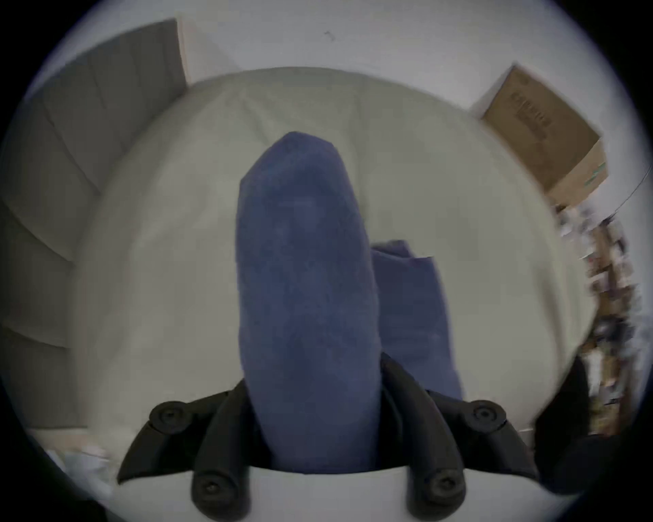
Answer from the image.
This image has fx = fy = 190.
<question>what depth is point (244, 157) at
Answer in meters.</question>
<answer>0.251 m, roughly.</answer>
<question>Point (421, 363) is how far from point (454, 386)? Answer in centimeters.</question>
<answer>They're about 5.7 cm apart.</answer>
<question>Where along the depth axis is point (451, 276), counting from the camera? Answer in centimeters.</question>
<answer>20.7 cm.</answer>
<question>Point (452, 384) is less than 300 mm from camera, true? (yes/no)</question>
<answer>Yes.</answer>
